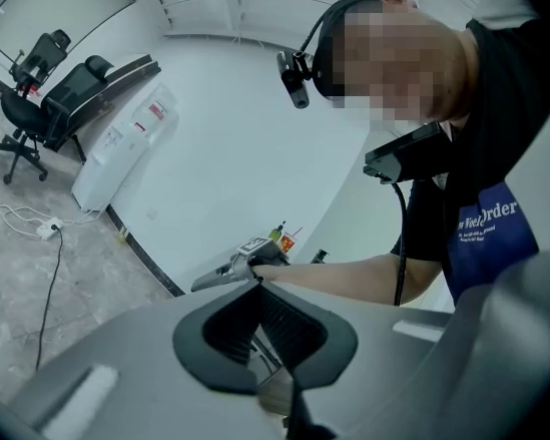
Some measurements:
From where the camera stands, is pixel column 353, row 241 or pixel column 163, row 220 closer?
Answer:
pixel column 163, row 220
Looking at this photo, what's the depth of pixel column 298, row 186, in millimeters? Number only.
Answer:
1092
Say the depth of pixel column 147, row 166. In millimeters, please. Number only.
Answer:
1044
How far back from the lens is pixel column 290, row 139, in millimeters? Number only.
Answer:
1129
Could you work out the distance between pixel column 163, row 220 and pixel column 298, row 186, in millimeters? Number only.
Answer:
1080
